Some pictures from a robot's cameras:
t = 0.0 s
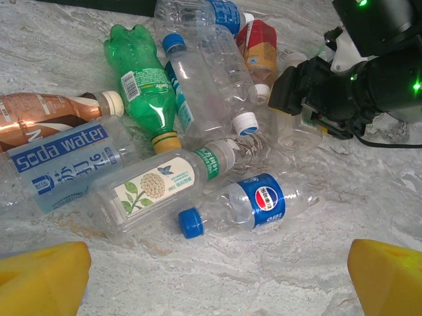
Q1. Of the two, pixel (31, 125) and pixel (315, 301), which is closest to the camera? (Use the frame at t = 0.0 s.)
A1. pixel (31, 125)

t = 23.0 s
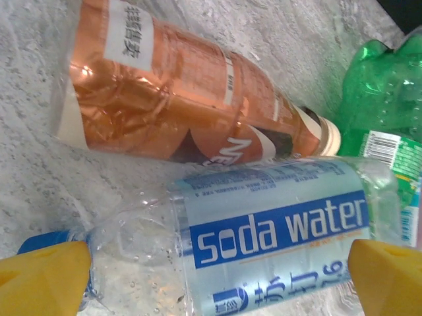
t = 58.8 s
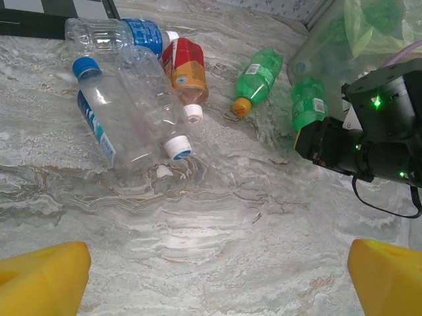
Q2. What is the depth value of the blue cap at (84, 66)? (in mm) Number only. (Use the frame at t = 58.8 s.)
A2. 318

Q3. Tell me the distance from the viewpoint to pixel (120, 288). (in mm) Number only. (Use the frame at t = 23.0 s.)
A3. 94

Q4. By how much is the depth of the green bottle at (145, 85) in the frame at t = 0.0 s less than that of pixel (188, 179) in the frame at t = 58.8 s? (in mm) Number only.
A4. 73

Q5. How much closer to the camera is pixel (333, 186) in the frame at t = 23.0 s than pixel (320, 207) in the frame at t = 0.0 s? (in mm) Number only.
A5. 266

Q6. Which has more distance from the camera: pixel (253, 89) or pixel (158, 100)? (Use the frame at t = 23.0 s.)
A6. pixel (253, 89)

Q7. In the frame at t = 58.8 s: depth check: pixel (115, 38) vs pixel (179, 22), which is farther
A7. pixel (179, 22)

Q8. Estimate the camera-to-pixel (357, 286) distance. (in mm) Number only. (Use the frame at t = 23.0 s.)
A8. 89

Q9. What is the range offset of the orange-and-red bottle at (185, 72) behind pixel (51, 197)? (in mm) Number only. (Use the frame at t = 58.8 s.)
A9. 100

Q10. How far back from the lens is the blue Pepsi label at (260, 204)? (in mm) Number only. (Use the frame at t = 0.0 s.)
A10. 274

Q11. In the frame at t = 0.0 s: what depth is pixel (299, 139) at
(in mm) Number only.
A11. 386

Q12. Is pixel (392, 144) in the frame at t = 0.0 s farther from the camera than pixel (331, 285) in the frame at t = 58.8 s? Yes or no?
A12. Yes

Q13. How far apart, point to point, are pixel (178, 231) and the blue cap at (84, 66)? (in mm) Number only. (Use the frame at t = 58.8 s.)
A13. 234

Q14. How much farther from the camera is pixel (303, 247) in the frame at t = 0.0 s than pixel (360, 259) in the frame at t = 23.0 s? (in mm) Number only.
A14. 252

